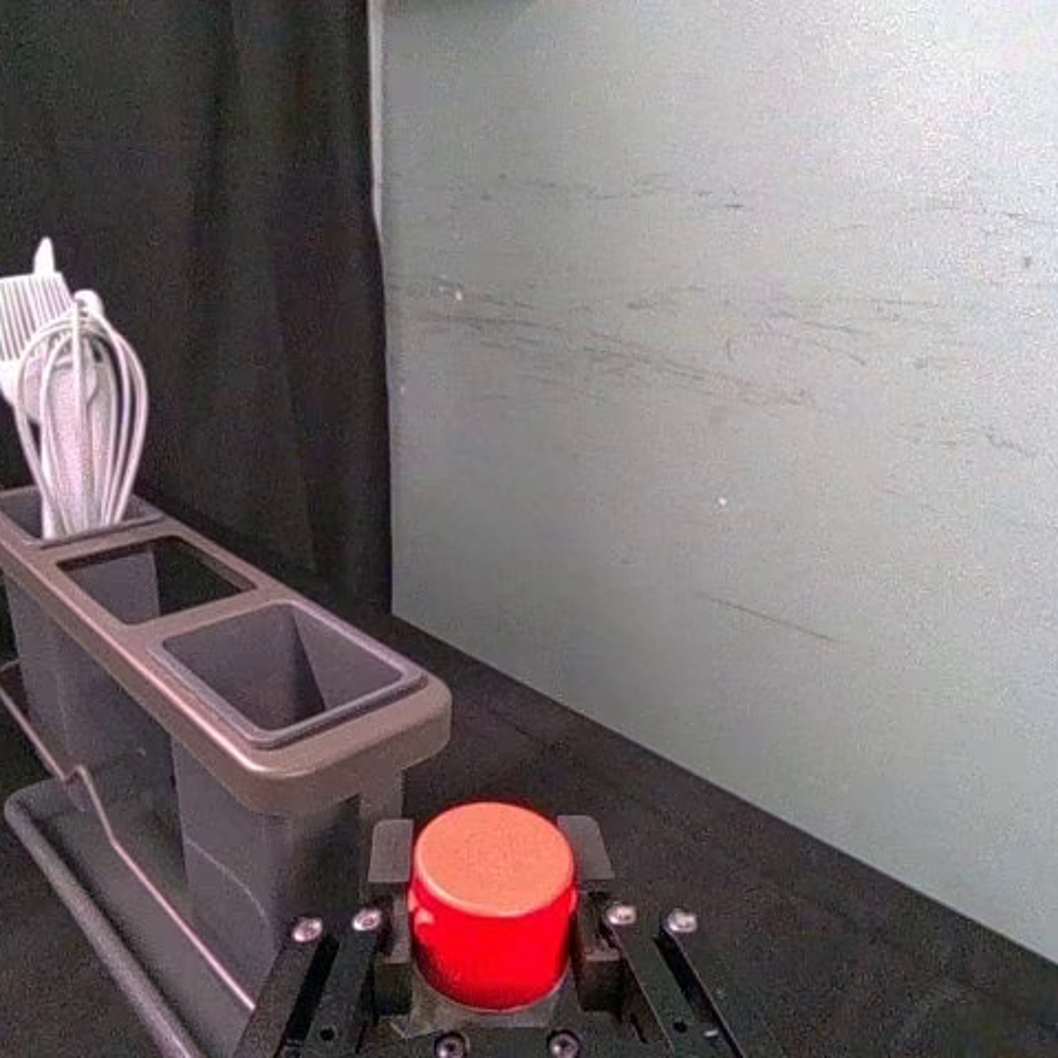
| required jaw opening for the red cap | 3 cm |
